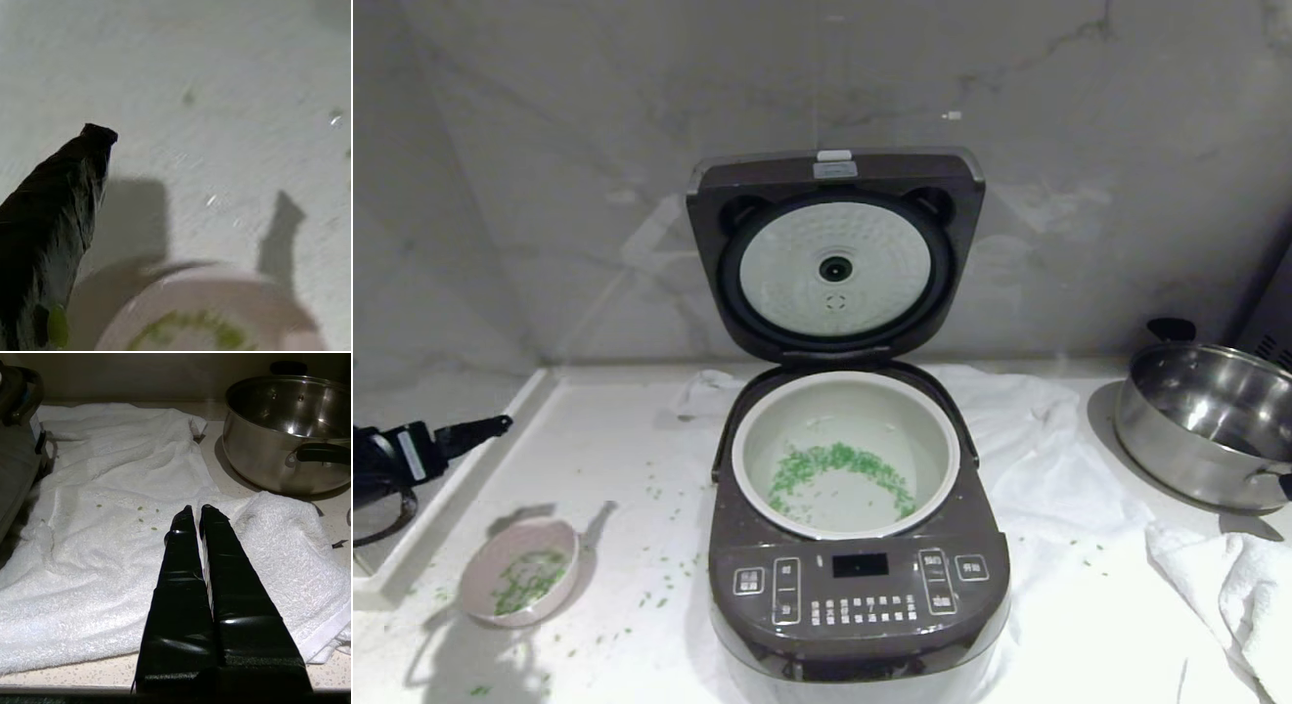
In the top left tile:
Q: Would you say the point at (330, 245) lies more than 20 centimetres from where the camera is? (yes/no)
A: Yes.
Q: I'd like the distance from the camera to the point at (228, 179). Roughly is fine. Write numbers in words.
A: Thirty-five centimetres.
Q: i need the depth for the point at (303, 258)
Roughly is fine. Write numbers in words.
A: Thirty-four centimetres.
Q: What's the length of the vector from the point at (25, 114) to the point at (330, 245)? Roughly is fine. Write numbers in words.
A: Twenty centimetres.
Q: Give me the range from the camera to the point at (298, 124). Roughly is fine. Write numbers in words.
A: Thirty-eight centimetres.
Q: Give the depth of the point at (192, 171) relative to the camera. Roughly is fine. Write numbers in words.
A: Thirty-five centimetres.
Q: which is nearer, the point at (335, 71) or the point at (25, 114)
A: The point at (25, 114).
